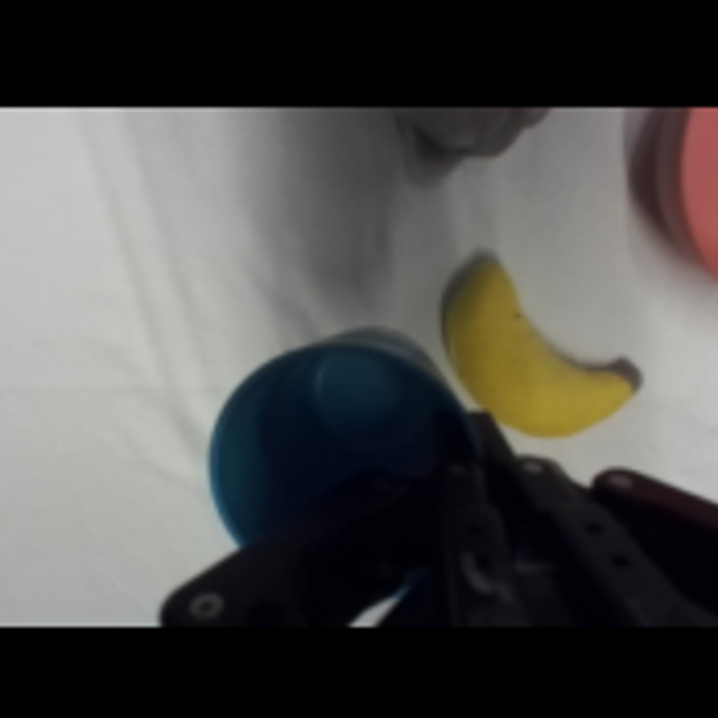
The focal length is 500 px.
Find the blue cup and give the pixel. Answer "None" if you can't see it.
(x=315, y=447)
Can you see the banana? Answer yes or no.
Yes.
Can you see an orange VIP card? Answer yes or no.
No.
